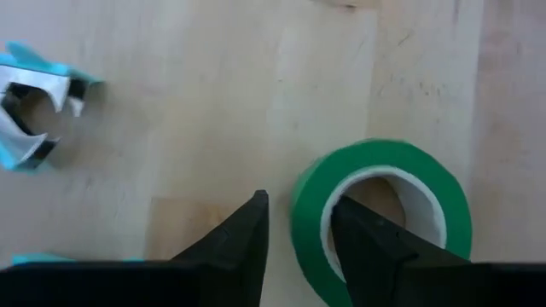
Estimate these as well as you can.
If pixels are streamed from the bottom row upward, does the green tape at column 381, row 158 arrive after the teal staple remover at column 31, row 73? no
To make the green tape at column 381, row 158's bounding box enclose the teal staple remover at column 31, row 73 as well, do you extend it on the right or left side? left
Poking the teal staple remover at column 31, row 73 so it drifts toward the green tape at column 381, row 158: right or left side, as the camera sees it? left
